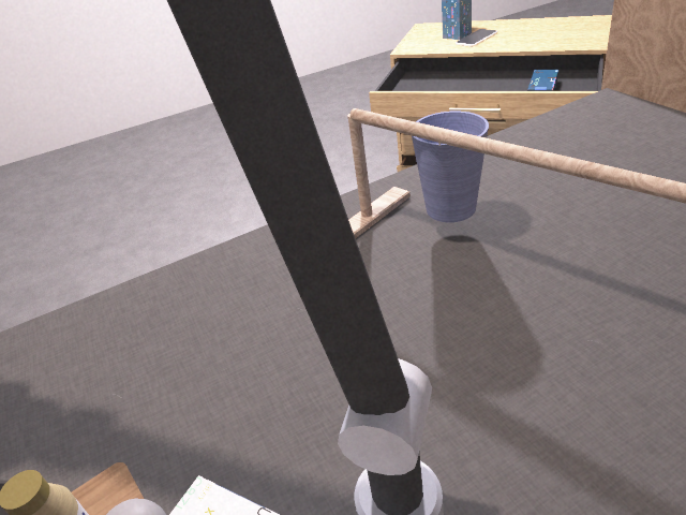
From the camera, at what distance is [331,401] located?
55.7 centimetres

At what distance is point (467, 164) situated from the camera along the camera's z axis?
654 millimetres

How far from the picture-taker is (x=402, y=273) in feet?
2.294

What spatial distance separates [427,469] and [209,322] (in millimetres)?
334

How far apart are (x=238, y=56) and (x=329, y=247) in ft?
0.329

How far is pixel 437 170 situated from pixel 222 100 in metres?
0.452

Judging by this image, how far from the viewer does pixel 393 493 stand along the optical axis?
401mm

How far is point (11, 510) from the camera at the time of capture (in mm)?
384

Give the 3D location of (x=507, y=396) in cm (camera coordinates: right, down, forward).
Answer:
(15.5, 13.1, 53.4)

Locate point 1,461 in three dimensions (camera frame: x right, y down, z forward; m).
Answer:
(-0.339, 0.203, 0.551)

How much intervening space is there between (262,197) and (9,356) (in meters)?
0.566

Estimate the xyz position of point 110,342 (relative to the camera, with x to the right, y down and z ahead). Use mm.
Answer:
(-279, 102, 670)

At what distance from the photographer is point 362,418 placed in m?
0.349

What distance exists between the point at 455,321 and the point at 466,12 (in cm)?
150.4

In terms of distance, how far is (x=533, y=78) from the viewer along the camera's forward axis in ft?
5.361

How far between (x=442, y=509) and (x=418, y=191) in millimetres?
507

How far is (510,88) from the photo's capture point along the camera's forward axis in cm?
169.0

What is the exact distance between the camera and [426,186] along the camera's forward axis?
69.3 cm
